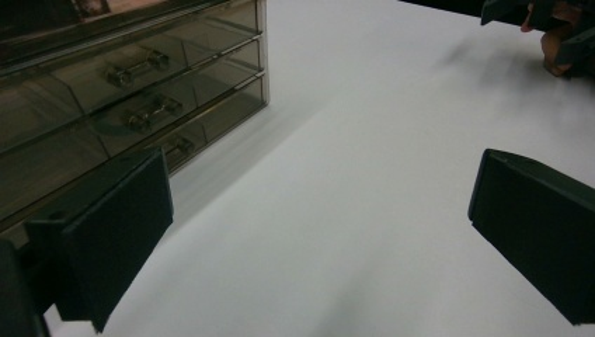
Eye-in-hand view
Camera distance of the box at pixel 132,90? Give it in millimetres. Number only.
179
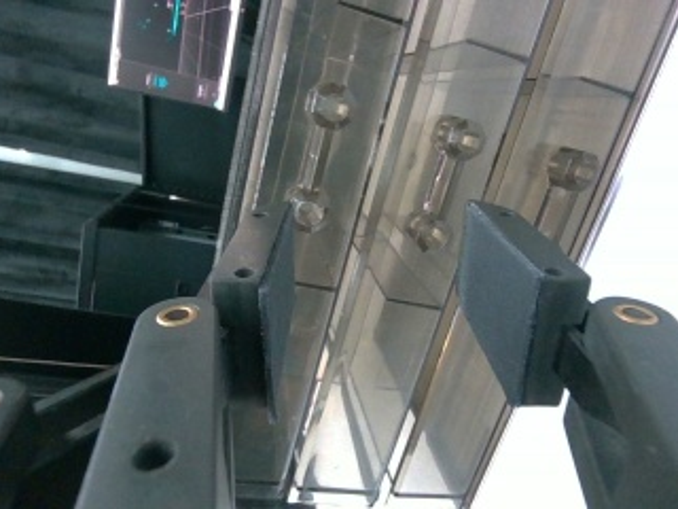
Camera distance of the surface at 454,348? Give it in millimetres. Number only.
144
